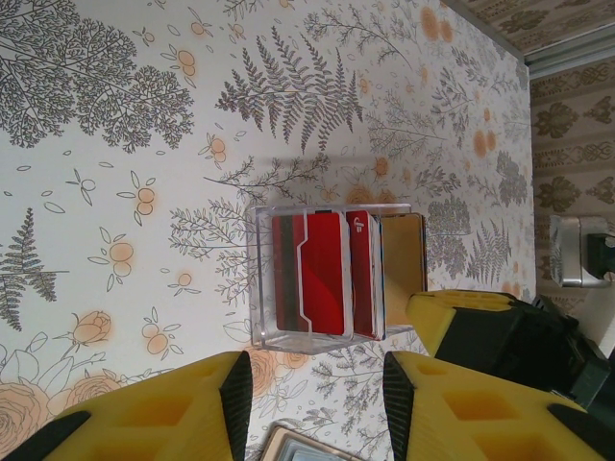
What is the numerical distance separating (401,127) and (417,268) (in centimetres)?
18.5

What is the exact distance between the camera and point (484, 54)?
0.554 m

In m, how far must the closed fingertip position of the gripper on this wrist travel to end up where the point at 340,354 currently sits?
0.257

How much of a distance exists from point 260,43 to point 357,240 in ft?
0.558

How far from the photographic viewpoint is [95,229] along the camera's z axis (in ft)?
0.689

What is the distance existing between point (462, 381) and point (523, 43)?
78.4 centimetres

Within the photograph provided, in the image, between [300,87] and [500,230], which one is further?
[500,230]

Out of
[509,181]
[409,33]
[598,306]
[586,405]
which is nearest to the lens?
[586,405]

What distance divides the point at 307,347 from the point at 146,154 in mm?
176

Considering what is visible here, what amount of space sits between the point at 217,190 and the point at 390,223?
0.424ft

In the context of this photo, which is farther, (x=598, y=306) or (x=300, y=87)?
(x=300, y=87)

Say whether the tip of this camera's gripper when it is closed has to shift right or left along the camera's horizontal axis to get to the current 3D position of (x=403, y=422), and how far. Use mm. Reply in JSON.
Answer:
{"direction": "right", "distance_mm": 17}

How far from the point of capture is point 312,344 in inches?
10.94

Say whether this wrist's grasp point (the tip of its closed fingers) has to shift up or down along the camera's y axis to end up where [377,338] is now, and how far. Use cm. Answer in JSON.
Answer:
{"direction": "down", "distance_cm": 3.7}

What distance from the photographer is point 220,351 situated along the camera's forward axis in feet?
0.866

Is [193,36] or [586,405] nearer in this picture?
[586,405]

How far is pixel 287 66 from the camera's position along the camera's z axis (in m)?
0.305

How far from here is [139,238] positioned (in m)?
0.226

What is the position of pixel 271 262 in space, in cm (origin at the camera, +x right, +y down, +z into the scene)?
(-3.0, 2.4, 29.0)

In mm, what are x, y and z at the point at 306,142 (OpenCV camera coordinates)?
(-4, -75, 316)

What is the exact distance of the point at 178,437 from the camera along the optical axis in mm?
56

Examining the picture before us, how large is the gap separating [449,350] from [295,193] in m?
0.163

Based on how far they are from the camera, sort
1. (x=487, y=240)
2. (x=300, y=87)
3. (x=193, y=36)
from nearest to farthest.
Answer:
(x=193, y=36) < (x=300, y=87) < (x=487, y=240)

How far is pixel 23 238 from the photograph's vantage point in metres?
0.188

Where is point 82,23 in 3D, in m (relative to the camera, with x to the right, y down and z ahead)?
(-0.128, -0.116, 0.207)

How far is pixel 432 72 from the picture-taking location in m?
0.454

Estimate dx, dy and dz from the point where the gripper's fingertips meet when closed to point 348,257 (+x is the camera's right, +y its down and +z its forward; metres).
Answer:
(0.024, -0.016, 0.162)
